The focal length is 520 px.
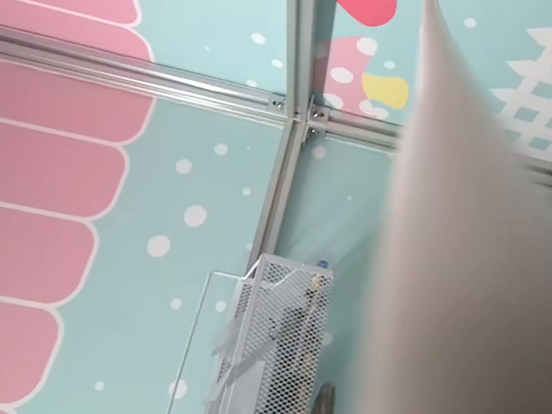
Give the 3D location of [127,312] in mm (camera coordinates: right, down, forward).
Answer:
(-171, 121, 733)

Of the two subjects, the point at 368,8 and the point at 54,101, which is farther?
the point at 54,101

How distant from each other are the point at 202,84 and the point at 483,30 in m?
0.43

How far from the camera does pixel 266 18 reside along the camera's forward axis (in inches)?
26.43

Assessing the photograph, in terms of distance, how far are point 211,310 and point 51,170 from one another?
28.4cm

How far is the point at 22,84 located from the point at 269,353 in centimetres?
54.3

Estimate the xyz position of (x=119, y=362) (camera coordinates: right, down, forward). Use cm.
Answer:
(-17.3, 17.1, 71.3)

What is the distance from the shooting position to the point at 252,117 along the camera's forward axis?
82.3 cm

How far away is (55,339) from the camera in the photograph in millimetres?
725

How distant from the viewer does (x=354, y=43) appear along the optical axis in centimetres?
65.2

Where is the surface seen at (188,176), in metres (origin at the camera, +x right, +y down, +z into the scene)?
(-0.112, -0.043, 0.798)

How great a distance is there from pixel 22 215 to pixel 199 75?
0.920 feet

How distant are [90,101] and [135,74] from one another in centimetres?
7.2

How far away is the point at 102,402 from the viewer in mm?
697

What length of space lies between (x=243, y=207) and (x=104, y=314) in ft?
0.68

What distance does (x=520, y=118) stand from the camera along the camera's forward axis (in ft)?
2.18

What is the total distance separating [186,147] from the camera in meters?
0.81

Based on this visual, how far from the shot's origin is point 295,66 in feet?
2.29

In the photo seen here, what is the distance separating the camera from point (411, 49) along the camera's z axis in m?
0.63
